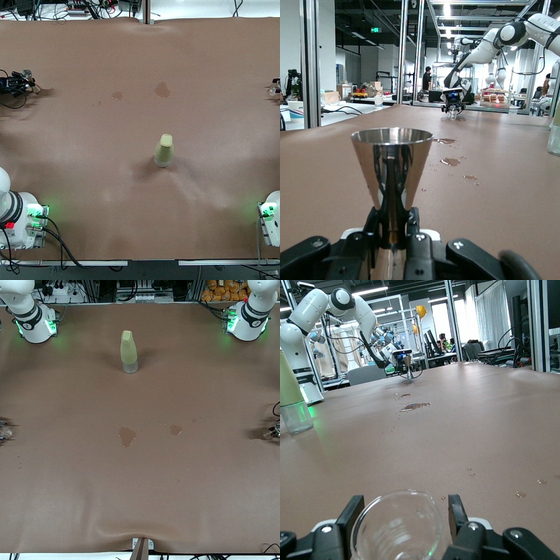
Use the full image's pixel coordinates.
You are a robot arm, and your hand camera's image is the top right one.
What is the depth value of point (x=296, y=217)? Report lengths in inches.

10.6 inches.

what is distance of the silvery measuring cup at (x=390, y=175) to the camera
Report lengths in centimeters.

11.3 centimeters.

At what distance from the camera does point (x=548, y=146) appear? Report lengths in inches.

27.3 inches.

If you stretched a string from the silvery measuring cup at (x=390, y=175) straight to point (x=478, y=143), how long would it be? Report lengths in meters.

0.657 meters.

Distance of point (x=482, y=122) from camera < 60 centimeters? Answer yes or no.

No.

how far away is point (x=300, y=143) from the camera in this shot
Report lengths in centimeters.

57.9 centimeters.

